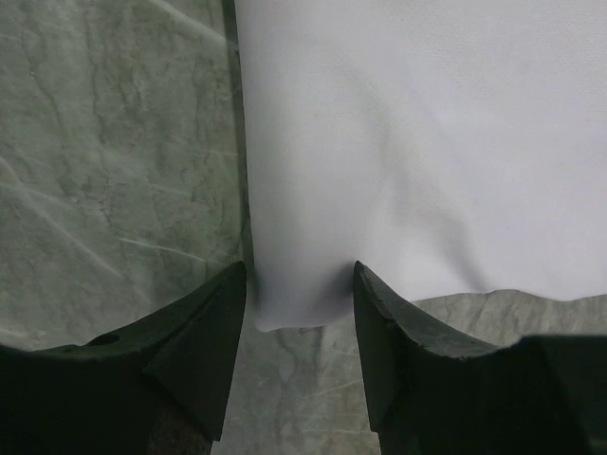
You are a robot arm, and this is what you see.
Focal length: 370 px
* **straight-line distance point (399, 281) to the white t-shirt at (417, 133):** 62 millimetres
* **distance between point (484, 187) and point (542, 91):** 42 millimetres
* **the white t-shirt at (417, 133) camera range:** 134 millimetres
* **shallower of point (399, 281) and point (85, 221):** point (85, 221)
